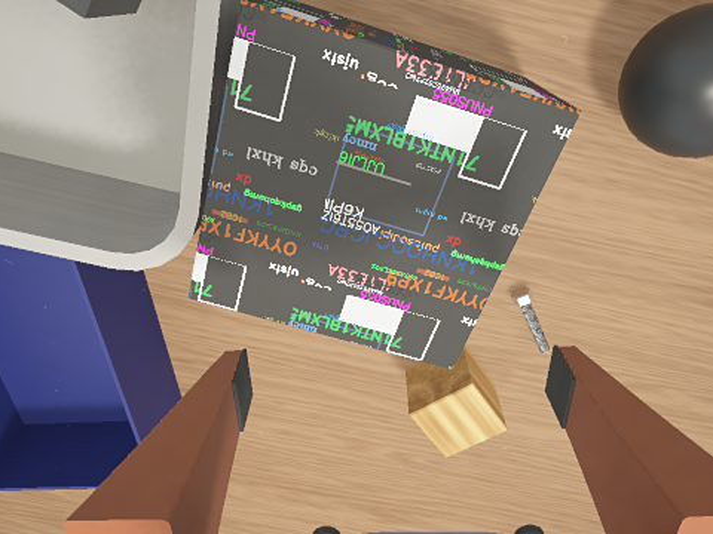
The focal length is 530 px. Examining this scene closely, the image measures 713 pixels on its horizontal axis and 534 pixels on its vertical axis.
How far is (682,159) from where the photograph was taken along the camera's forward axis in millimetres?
248

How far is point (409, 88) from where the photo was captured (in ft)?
0.546

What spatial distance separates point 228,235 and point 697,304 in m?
0.249

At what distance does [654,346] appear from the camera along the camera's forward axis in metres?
0.298

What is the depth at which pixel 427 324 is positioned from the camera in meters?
0.208

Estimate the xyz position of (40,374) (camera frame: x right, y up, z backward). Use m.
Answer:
(-0.192, -0.065, -0.319)

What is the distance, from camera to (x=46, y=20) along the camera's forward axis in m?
0.226

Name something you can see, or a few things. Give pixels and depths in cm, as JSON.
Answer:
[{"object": "bin", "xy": [21, 356], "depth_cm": 31.3}, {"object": "ball", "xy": [706, 80], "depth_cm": 18.2}, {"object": "box", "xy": [369, 181], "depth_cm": 18.1}, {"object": "bolt", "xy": [532, 321], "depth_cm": 28.4}, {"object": "cube", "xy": [453, 404], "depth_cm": 27.3}]

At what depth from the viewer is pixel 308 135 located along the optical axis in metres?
0.175

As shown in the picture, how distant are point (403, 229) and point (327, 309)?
0.045 m

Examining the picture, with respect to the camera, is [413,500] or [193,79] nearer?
[193,79]

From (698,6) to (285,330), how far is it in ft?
0.776

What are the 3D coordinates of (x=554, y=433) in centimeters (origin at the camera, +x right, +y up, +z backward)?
(12.4, -10.4, -33.1)

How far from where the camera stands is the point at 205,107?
174mm

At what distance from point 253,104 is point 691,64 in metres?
0.151

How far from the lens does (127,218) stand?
0.226m

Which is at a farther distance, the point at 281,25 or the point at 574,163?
the point at 574,163

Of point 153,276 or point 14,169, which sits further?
point 153,276
